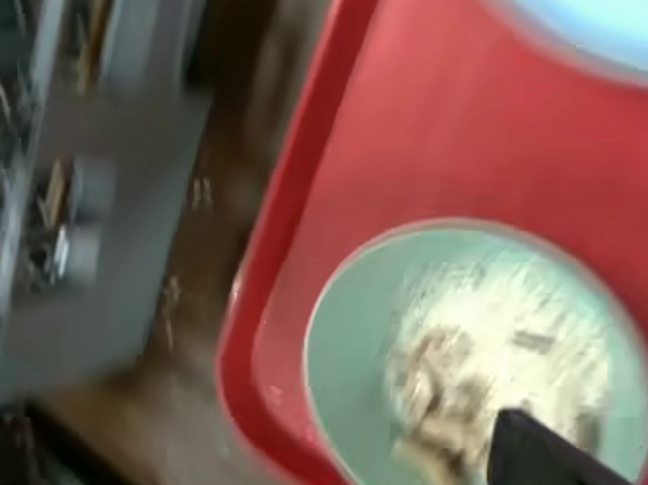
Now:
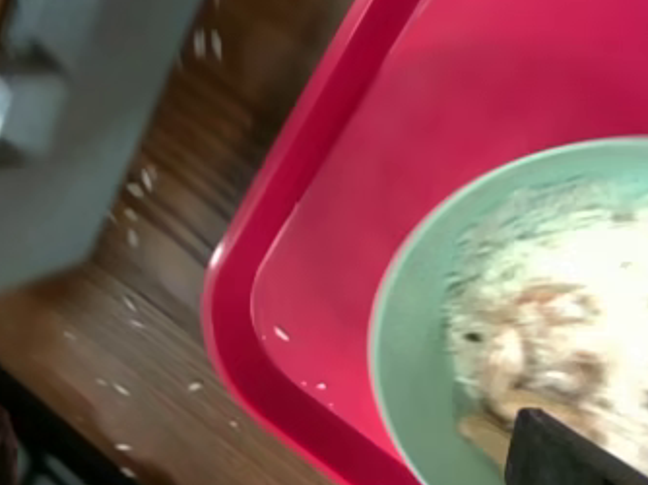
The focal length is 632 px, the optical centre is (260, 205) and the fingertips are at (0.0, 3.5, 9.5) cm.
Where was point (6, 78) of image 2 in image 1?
[67, 227]
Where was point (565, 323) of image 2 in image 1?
[456, 355]
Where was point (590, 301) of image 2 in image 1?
[470, 337]
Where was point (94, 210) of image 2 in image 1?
[138, 316]
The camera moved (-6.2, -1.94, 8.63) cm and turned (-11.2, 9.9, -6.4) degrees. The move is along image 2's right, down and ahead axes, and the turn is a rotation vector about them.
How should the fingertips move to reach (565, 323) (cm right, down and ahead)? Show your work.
Match in image 1: (456, 355)
Lens distortion: small
With the camera's turn undone = (456, 355) rotated by (11.2, -9.9, 6.4) degrees = (327, 239)
Disparity in x = 327 - 565 = -238 px
Pixels from centre = 327 - 260 = 67 px
Depth = (focal length · move right - pixels from centre · move ahead) / disparity = (632 · (-6.2) - 67 · 8.63) / (-238) = (-3918.4 - 578.21) / (-238) = -4496.61 / (-238) = 18.9 cm
Right of the camera = (x - centre x) · depth / focal length = (565 - 260) · 18.9 / 632 = 9.1 cm
Down from the camera = (y - centre y) · depth / focal length = (323 - 205) · 18.9 / 632 = 3.5 cm
Offset = (right, down, depth) - fingertips = (9.1, 3.5, 18.9) - (0.0, 3.5, 9.5) = (9.1, 0.0, 9.4) cm
Between the fingers? no
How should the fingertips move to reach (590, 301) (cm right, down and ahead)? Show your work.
Match in image 1: (470, 337)
Lens distortion: small
With the camera's turn undone = (470, 337) rotated by (11.2, -9.9, 6.4) degrees = (343, 224)
Disparity in x = 343 - 590 = -247 px
Pixels from centre = 343 - 260 = 83 px
Depth = (focal length · move right - pixels from centre · move ahead) / disparity = (632 · (-6.2) - 83 · 8.63) / (-247) = (-3918.4 - 716.29) / (-247) = -4634.69 / (-247) = 18.8 cm
Right of the camera = (x - centre x) · depth / focal length = (590 - 260) · 18.8 / 632 = 9.8 cm
Down from the camera = (y - centre y) · depth / focal length = (301 - 205) · 18.8 / 632 = 2.9 cm
Offset = (right, down, depth) - fingertips = (9.8, 2.9, 18.8) - (0.0, 3.5, 9.5) = (9.8, -0.6, 9.3) cm
Between the fingers? no
